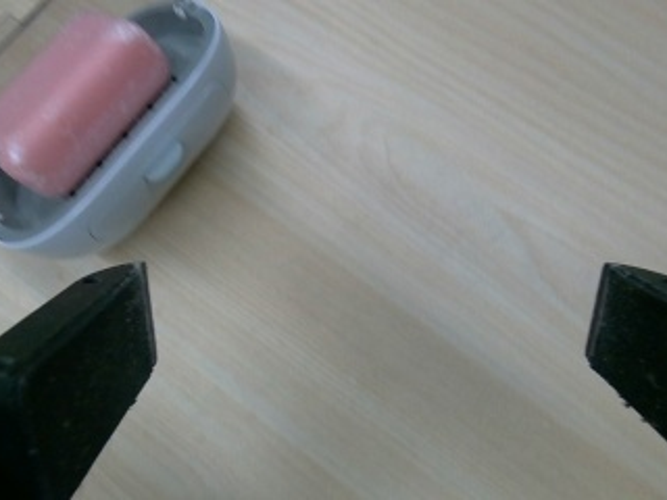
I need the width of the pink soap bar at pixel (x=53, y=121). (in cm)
4.8 cm
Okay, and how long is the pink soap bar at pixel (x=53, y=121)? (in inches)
2.9 in
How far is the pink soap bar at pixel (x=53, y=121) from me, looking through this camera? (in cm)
17.0 cm
